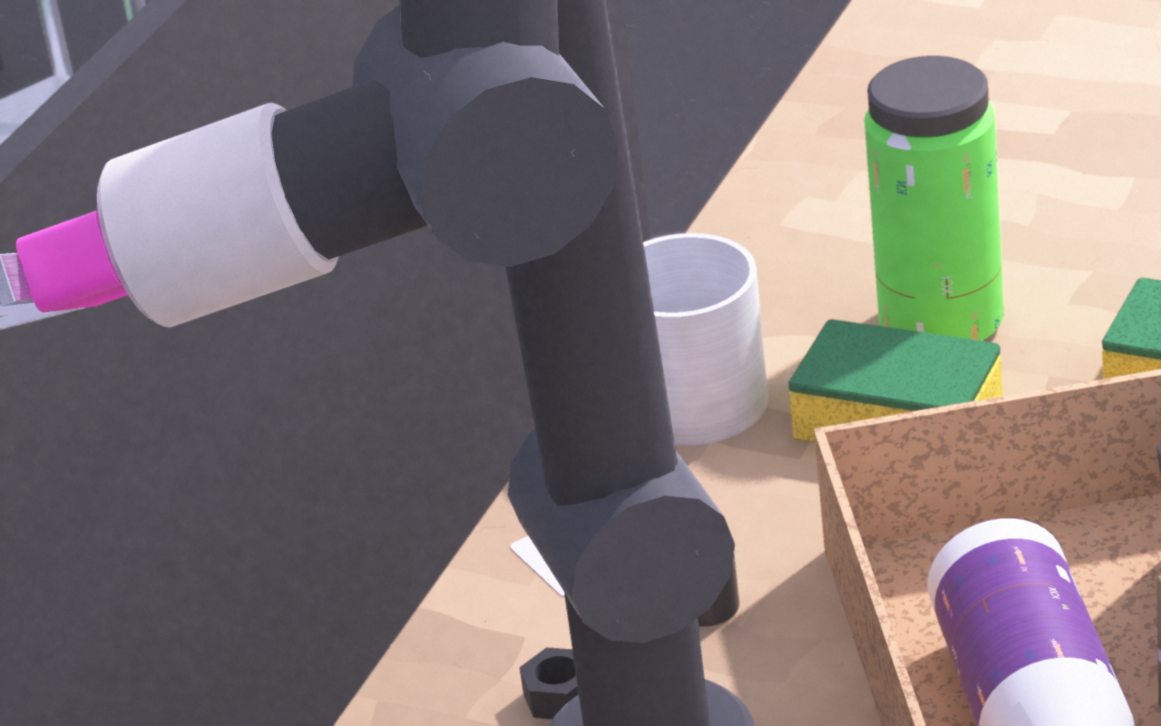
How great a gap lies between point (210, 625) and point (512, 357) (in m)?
0.399

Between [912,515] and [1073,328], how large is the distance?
201mm

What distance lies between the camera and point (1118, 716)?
1.442 metres

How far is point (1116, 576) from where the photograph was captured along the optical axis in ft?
5.240

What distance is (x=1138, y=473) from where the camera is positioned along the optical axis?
1.638m

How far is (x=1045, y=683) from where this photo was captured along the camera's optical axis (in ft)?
4.722

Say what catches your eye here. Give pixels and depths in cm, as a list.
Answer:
- jar (934, 198): 171.1 cm
- mug (710, 338): 169.4 cm

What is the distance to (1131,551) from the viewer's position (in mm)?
1612

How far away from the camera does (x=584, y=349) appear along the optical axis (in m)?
1.338

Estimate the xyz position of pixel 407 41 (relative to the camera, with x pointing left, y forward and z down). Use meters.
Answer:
(0.061, 1.175, -0.114)

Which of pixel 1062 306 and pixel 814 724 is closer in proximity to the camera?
pixel 814 724

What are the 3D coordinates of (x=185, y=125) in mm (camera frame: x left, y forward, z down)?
(212, 1776, -127)

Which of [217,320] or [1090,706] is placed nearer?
[1090,706]

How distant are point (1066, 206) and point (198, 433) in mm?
506

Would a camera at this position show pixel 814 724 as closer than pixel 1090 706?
No

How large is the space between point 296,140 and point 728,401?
1.892ft

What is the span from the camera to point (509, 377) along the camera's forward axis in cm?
221.1

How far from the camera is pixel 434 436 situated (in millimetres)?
2118
